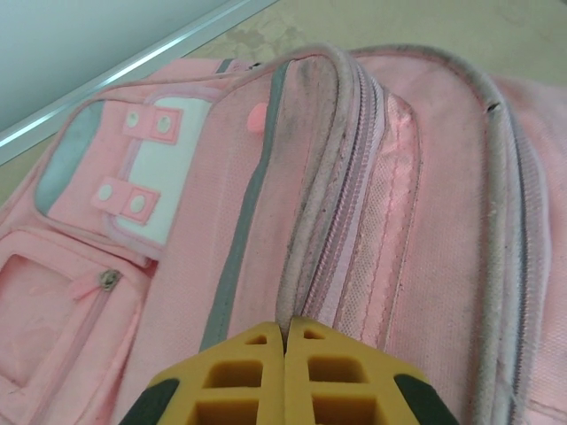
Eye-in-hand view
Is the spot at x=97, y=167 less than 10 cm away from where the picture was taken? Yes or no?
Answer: No
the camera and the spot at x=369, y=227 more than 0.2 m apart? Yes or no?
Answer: No
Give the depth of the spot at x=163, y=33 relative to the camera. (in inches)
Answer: Around 18.2 in
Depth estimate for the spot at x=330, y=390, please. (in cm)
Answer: Around 5.9 cm
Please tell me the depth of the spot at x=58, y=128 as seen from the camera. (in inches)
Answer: Around 14.8 in
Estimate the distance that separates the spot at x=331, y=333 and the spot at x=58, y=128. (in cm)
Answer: Around 40.8 cm
